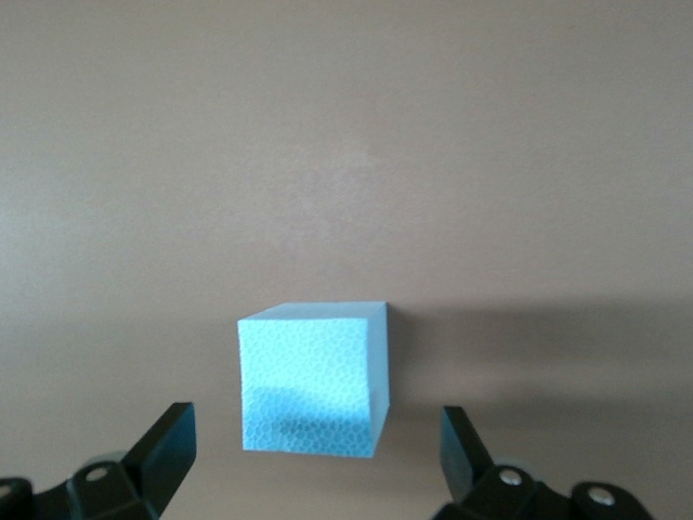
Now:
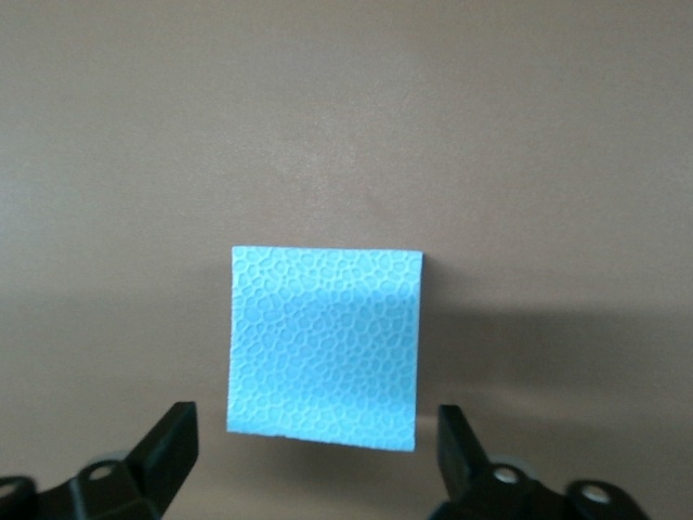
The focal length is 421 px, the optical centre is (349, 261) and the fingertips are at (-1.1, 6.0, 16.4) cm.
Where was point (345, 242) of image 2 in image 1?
[327, 296]
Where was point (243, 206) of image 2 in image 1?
[246, 272]
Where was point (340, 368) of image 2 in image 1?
[318, 401]
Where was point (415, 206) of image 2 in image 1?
[378, 267]
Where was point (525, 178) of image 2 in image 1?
[460, 239]
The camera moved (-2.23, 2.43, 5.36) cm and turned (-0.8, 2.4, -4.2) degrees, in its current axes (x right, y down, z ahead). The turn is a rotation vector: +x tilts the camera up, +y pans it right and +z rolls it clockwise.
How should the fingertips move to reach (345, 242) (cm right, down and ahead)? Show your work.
In image 1: (327, 296)
Lens distortion: small
Without the rotation = (327, 296) rotated by (0.8, -2.4, 4.2) degrees = (307, 288)
Parallax in y = 288 - 242 = 46 px
Pixels from centre = 288 - 261 = 27 px
Depth = (focal length * move down - pixels from centre * move ahead) / parallax = (421 * 2.43 - 27 * 5.36) / 46 = (1023.03 - 144.72) / 46 = 878.31 / 46 = 19.1 cm
Right of the camera = (x - centre x) * depth / focal length = (345 - 349) * 19.1 / 421 = -0.2 cm
Down from the camera = (y - centre y) * depth / focal length = (242 - 261) * 19.1 / 421 = -0.9 cm
From the fingertips = (right, down, depth) - fingertips = (-0.2, -0.9, 19.1) - (-1.1, 6.0, 16.4) = (0.9, -6.9, 2.7) cm
Would closing now pinch that exact spot? no
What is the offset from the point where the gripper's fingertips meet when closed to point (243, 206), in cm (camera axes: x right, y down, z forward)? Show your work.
In image 1: (246, 272)
Lens distortion: small
Without the rotation = (246, 272) rotated by (0.8, -2.4, 4.2) degrees = (227, 258)
Parallax in y = 258 - 206 = 52 px
Pixels from centre = 258 - 261 = -3 px
Depth = (focal length * move down - pixels from centre * move ahead) / parallax = (421 * 2.43 - (-3) * 5.36) / 52 = (1023.03 - (-16.08)) / 52 = 1039.11 / 52 = 20.0 cm
Right of the camera = (x - centre x) * depth / focal length = (243 - 349) * 20.0 / 421 = -5.0 cm
Down from the camera = (y - centre y) * depth / focal length = (206 - 261) * 20.0 / 421 = -2.6 cm
From the fingertips = (right, down, depth) - fingertips = (-5.0, -2.6, 20.0) - (-1.1, 6.0, 16.4) = (-3.9, -8.6, 3.6) cm
Would closing now pinch that exact spot? no
